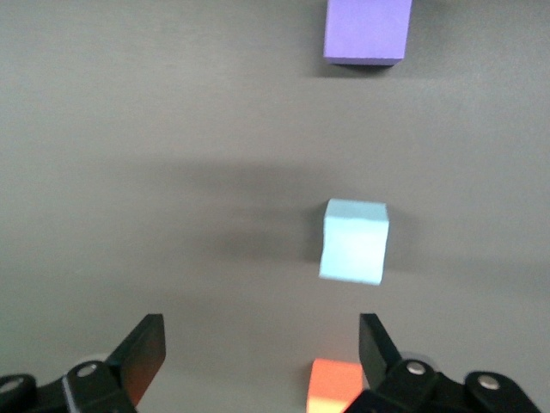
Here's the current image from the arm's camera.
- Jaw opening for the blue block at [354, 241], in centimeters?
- 5.7 cm or so.
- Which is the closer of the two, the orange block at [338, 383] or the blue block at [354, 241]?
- That's the blue block.
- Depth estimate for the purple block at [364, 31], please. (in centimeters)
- That's 25.6 cm.
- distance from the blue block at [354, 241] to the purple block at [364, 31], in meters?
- 0.176 m or so.
